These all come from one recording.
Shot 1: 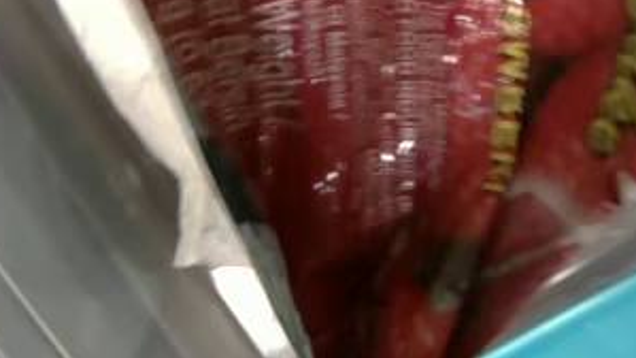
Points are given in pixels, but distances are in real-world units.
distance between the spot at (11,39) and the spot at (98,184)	4.6 cm.
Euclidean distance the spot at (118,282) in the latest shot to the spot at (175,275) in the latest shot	1.8 cm.
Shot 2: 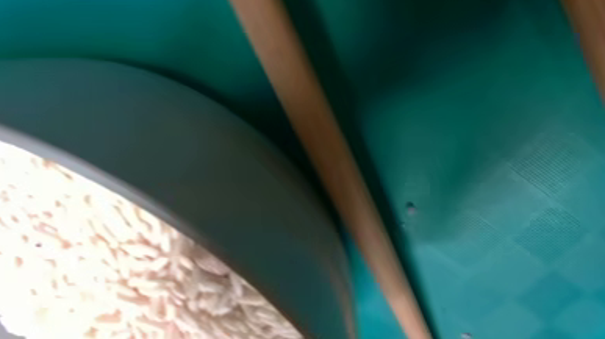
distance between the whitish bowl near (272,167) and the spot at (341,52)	2.4 cm.
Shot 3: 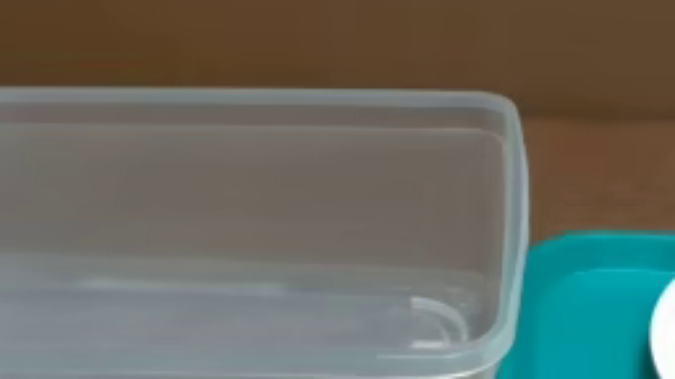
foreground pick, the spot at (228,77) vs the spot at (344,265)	The spot at (344,265).
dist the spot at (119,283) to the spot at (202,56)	26.9 cm.
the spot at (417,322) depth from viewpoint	38.6 cm.
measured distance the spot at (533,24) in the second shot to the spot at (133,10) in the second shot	7.1 cm.
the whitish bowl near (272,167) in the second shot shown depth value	9.5 cm.
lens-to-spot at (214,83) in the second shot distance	10.3 cm.
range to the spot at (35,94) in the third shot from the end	19.4 cm.
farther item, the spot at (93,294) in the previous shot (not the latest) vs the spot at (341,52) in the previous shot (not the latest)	The spot at (93,294) in the previous shot (not the latest).
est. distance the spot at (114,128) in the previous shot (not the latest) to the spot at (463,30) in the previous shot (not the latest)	5.6 cm.
